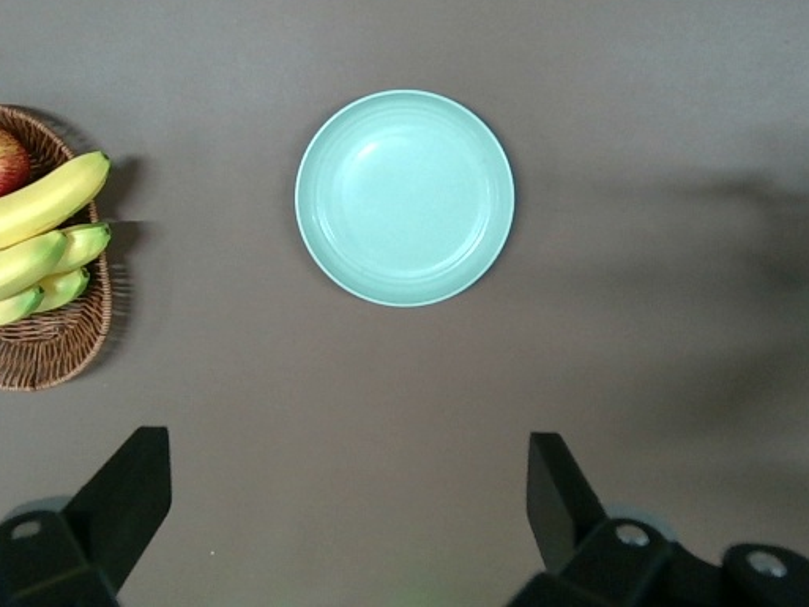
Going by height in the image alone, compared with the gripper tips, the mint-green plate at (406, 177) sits higher.
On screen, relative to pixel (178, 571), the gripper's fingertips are higher.
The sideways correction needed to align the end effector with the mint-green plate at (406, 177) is 2.6 cm to the right.
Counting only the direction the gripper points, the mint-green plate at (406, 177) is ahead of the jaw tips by 41.6 cm.
